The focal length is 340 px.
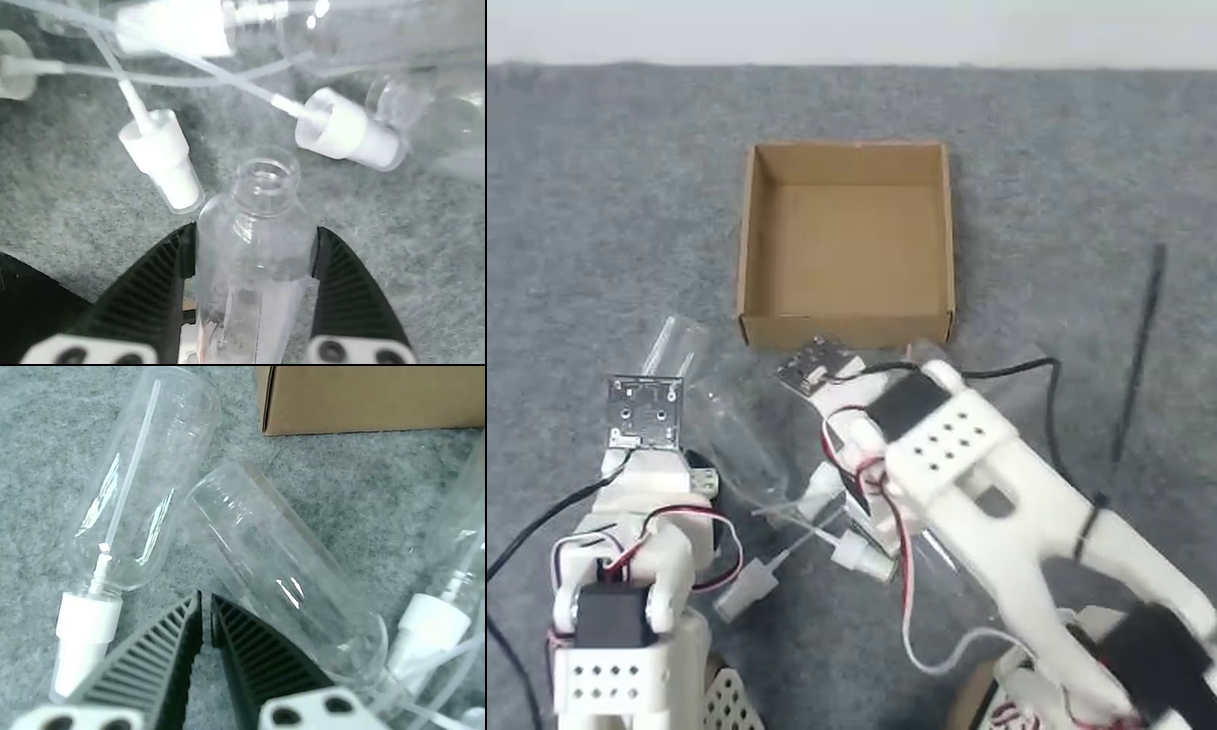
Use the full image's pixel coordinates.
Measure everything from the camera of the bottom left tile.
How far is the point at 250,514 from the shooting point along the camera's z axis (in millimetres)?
179

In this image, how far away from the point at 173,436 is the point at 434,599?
0.157 meters

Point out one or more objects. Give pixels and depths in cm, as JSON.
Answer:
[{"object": "capped bottle", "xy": [137, 479], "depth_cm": 18.8}]

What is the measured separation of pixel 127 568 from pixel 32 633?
0.053 m

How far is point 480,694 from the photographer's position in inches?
5.88

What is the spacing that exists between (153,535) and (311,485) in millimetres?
88

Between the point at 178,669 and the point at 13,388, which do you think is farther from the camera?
the point at 13,388

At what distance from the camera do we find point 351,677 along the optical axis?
0.145 metres

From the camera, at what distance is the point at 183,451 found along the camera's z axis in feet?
0.634

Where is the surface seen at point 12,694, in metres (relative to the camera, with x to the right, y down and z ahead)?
(-0.104, 0.066, 0.154)

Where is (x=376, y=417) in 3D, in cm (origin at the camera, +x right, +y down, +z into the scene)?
(7.0, -7.0, 18.0)

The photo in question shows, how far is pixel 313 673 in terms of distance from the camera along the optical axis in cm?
8.6

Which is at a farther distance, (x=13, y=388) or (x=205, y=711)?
(x=13, y=388)

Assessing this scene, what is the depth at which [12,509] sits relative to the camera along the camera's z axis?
0.607ft

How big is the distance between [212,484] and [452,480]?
0.128 meters

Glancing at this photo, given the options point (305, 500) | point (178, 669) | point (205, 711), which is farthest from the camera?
point (305, 500)

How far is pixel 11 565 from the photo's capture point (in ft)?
0.572

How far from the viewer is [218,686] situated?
0.501ft
